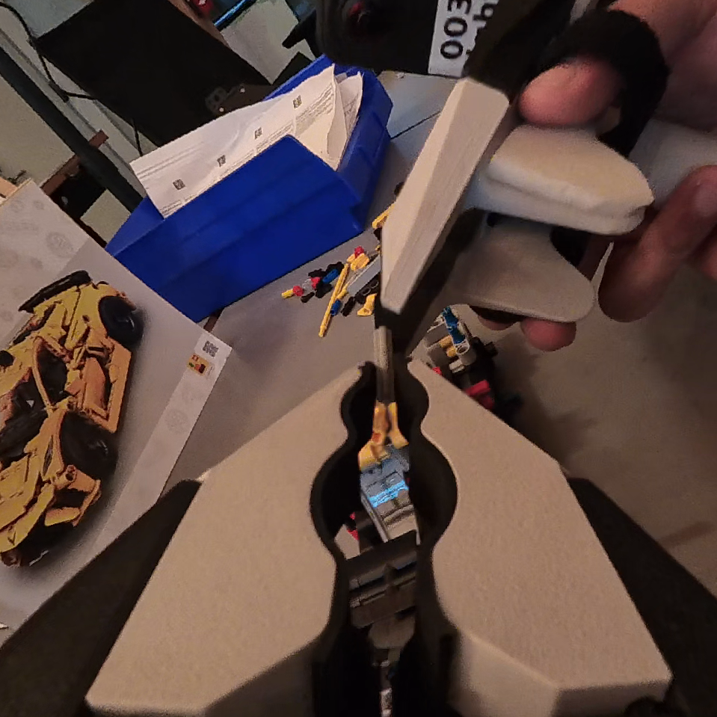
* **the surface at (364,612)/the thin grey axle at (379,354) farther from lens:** surface at (364,612)
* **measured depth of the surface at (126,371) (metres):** 0.464
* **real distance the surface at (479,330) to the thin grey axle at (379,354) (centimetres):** 20.6
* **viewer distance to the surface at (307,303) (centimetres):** 51.2
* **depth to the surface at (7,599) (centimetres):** 34.4
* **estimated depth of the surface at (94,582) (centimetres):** 7.8
